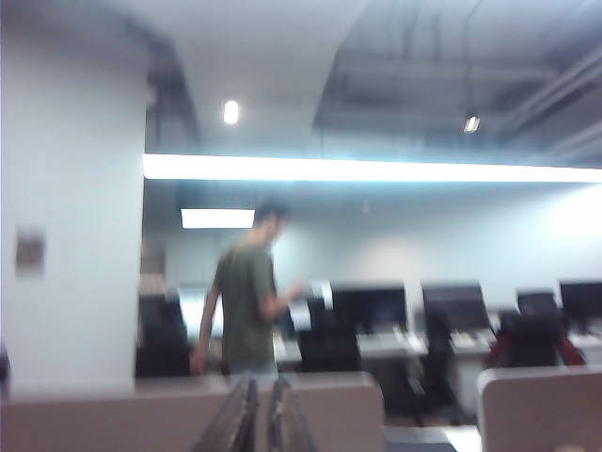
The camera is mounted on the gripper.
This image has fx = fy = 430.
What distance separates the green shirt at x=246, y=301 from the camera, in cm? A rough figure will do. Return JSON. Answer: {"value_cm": 233}
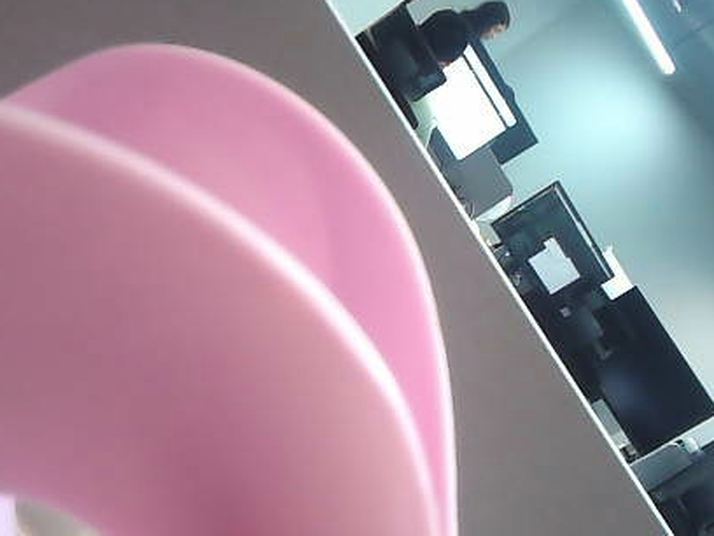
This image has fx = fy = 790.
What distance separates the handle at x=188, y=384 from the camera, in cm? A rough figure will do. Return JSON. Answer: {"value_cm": 7}
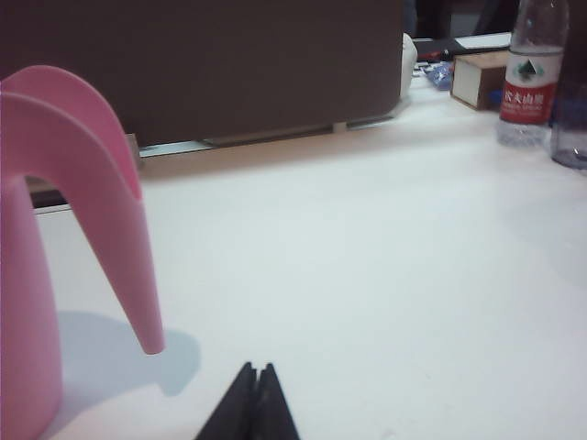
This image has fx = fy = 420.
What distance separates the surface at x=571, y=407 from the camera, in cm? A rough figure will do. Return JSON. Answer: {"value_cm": 26}
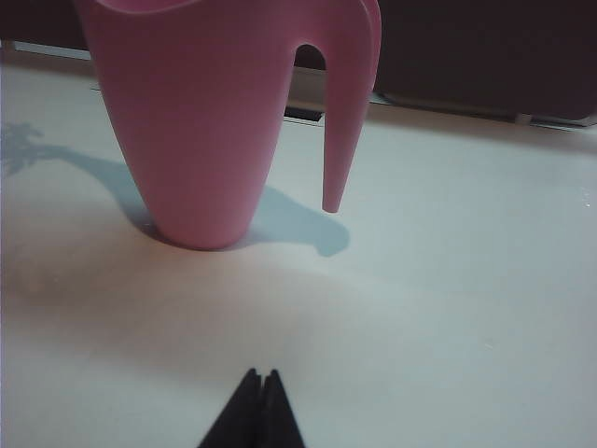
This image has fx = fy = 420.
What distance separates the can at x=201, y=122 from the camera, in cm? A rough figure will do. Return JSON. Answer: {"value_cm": 27}
